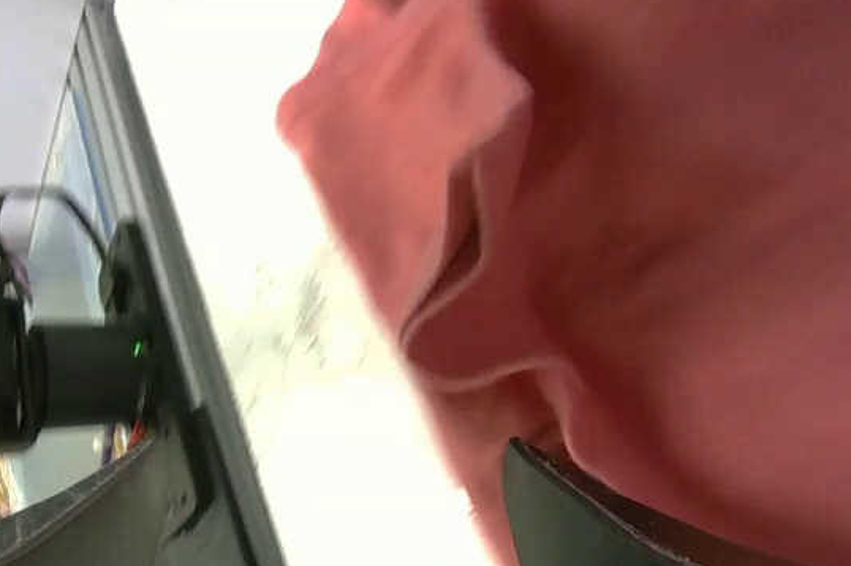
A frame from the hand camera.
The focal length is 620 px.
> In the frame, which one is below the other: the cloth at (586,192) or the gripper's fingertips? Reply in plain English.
In the frame, the gripper's fingertips are below the cloth at (586,192).
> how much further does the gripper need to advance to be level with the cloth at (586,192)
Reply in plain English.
In the gripper's forward direction, the gap from the tips to the cloth at (586,192) measures 4.6 centimeters.
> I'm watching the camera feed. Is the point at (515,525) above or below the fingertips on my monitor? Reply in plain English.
In the picture, the point at (515,525) is below the fingertips.
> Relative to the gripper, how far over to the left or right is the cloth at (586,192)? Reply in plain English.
To be in line with the cloth at (586,192), the fingertips should slide 6.0 centimeters right.
